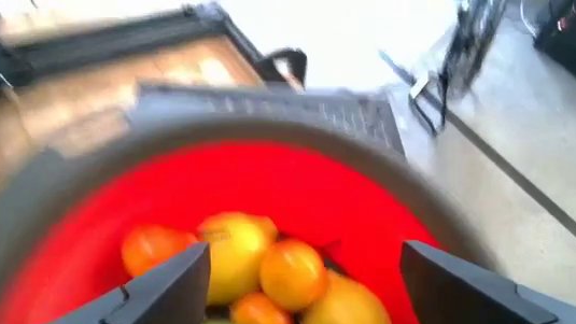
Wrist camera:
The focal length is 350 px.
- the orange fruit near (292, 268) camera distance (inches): 6.2
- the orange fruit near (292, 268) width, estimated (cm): 3.2
